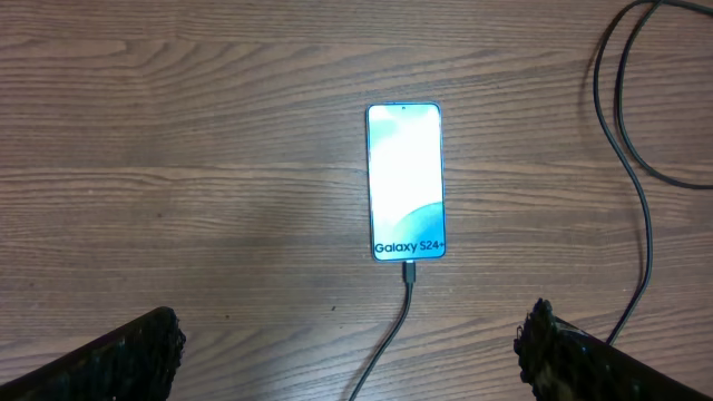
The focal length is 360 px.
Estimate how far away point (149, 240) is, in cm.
34.7
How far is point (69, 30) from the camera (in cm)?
34.0
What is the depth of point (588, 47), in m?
0.39
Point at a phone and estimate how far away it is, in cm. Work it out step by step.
Pixel: (404, 137)
Edges: (402, 102), (409, 258)
Apparent span = sqrt((409 - 402)^2 + (258 - 102)^2) = 156 px
Actual span: about 15.6 cm
Depth = focal length * actual span / apparent span = 360 * 15.6 / 156 = 36.0 cm
